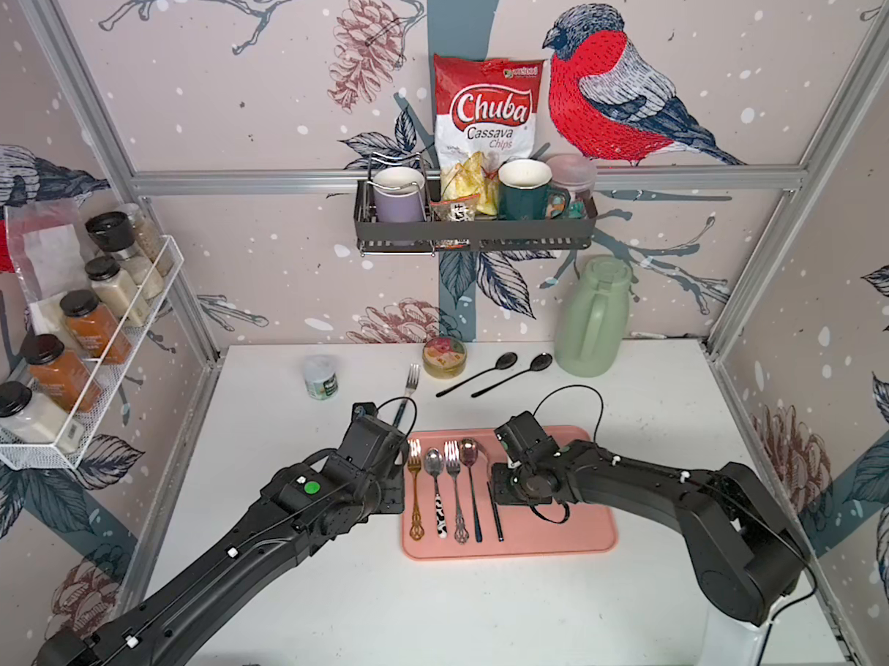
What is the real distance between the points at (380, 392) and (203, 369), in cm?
45.3
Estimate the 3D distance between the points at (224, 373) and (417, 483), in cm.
53.5
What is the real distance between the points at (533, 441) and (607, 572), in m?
0.316
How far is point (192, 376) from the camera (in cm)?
123.9
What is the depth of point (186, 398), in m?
1.198
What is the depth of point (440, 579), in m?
0.899
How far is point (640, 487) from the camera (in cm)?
58.6
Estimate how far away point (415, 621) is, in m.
0.840
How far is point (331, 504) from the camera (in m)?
0.522
